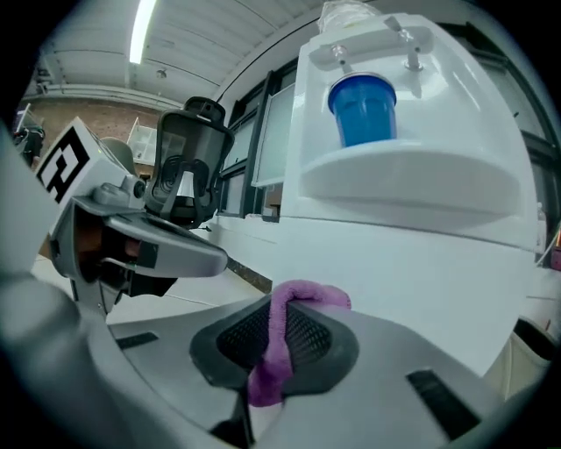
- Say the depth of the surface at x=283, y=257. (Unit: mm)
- 168 mm
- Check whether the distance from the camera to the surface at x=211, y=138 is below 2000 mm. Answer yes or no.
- yes
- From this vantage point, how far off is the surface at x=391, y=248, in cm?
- 8.9 cm
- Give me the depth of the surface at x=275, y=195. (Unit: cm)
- 133.4 cm
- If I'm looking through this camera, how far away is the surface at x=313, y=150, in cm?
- 16.1 cm
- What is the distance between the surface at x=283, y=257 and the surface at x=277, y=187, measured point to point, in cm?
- 115.8 cm
